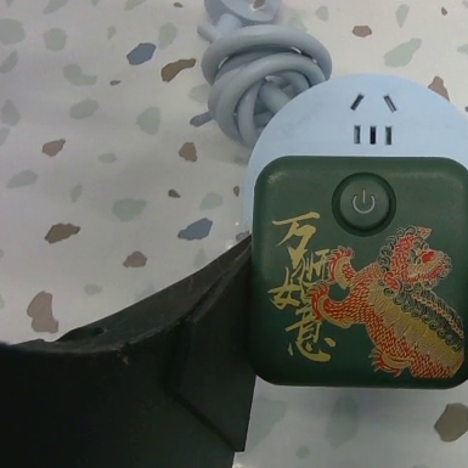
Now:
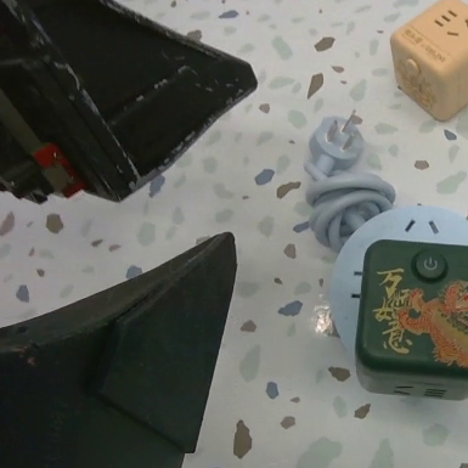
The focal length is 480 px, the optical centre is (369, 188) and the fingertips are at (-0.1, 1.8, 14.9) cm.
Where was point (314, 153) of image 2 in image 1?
[212, 12]
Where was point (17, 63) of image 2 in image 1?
out of view
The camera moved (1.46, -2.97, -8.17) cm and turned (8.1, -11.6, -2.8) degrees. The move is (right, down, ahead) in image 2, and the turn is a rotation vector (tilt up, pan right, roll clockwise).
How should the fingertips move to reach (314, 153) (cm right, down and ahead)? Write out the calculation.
Match in image 1: (212, 12)
Lens distortion: small
With the camera's turn undone = (212, 12) rotated by (-8.1, 11.6, 2.8) degrees = (325, 87)
Shift in y = 87 - 153 = -66 px
Pixels from centre = 87 - 188 = -101 px
Depth = (focal length × move down - pixels from centre × move ahead) / shift = (480 × (-2.97) - (-101) × (-8.17)) / (-66) = (-1425.6 - 825.17) / (-66) = -2250.77 / (-66) = 34.1 cm
Right of the camera = (x - centre x) × depth / focal length = (314 - 369) × 34.1 / 480 = -3.9 cm
Down from the camera = (y - centre y) × depth / focal length = (153 - 188) × 34.1 / 480 = -2.5 cm
Offset = (right, down, depth) - fingertips = (-3.9, -2.5, 34.1) - (-0.1, 1.8, 14.9) = (-3.8, -4.3, 19.2) cm
Between the fingers? no
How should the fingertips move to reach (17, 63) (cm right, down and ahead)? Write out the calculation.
Match in image 1: out of view, so can't triangulate
Estimated depth ≈ 13.4 cm
Right of the camera ≈ -10.0 cm
Down from the camera ≈ -3.5 cm
Offset = (right, down, depth) - fingertips = (-10.0, -3.5, 13.4) - (-0.1, 1.8, 14.9) = (-9.9, -5.3, -1.5) cm
Between the fingers? no
